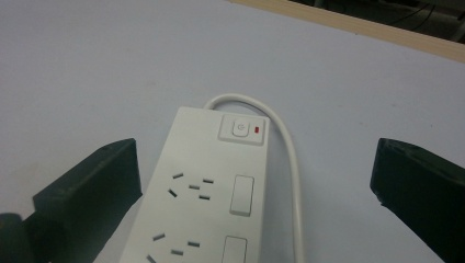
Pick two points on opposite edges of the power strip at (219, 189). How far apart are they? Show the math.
Actual size ≈ 8.3 cm
Opposite edges: (149, 184), (263, 193)
Size in pixels = sqrt((263 - 149)^2 + (193 - 184)^2) = 114 px
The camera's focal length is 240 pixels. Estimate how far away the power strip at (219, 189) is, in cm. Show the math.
Distance from the camera = focal length * actual size / size in pixels = 240 * 8.3 / 114 = 17.5 cm
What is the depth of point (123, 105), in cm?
25.3
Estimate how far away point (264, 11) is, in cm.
37.9
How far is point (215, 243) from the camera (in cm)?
14.9
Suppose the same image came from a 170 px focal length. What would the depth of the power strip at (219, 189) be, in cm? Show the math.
Distance from the camera = focal length * actual size / size in pixels = 170 * 8.3 / 114 = 12.4 cm
